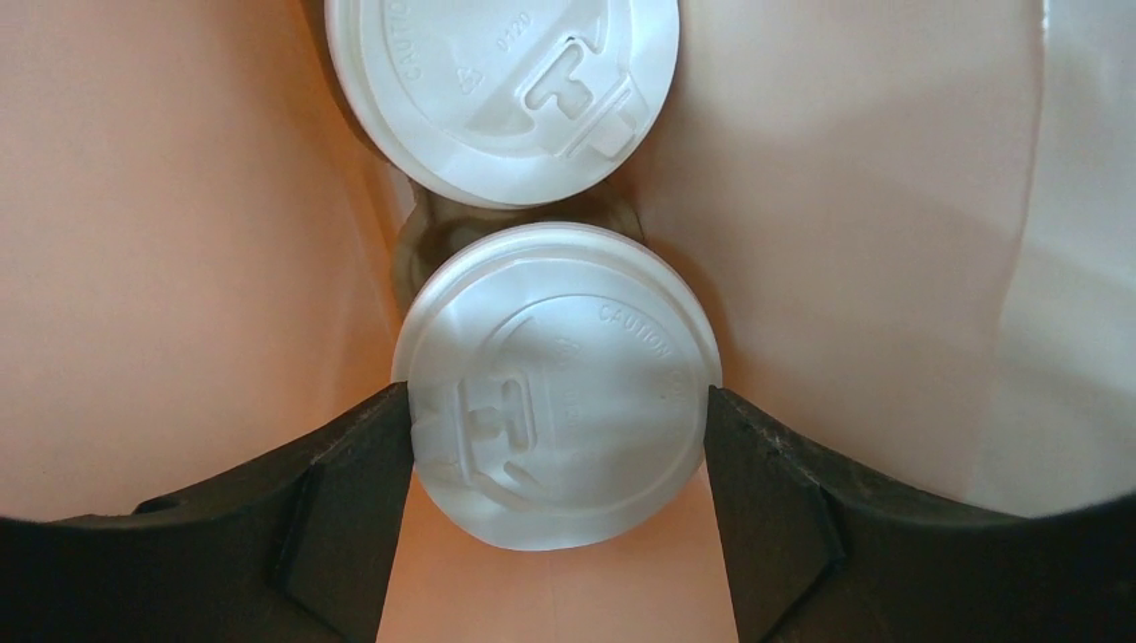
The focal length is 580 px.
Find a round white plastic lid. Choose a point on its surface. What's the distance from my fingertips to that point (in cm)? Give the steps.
Where the fingertips would meet: at (558, 394), depth ≈ 14.9 cm
Round white plastic lid: at (557, 365), depth ≈ 14.4 cm
Ahead = object depth - fingertip depth = 14.4 - 14.9 = -0.5 cm
Right of the fingertips ≈ 0.0 cm
Down from the fingertips ≈ -0.8 cm
Total distance = sqrt(ahead^2 + right^2 + down^2) = sqrt((-0.5)^2 + 0.0^2 + (-0.8)^2) = 0.9 cm
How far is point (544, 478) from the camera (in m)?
0.151
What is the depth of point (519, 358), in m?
0.143
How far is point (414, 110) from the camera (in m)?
0.137
